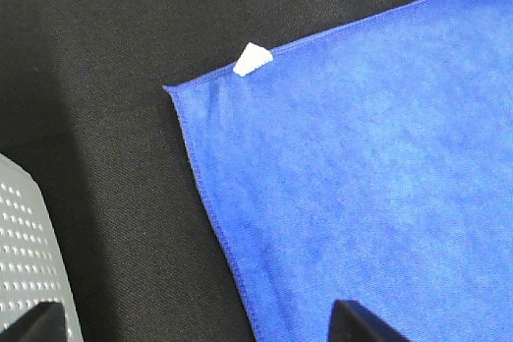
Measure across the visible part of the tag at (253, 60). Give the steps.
Real span ≈ 2.5 cm
Edge pixels: (245, 75), (262, 47)
Apparent span = √((262 − 245)² + (75 − 47)²) = 33 px
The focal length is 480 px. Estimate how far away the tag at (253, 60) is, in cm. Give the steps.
Depth = focal length × real span ÷ apparent span = 480 × 2.5 ÷ 33 = 36.4 cm
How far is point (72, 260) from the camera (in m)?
0.359
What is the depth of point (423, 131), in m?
0.349
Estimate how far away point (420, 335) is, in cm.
32.8
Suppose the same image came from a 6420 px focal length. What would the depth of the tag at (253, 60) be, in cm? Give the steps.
Depth = focal length × real span ÷ apparent span = 6420 × 2.5 ÷ 33 = 486.4 cm
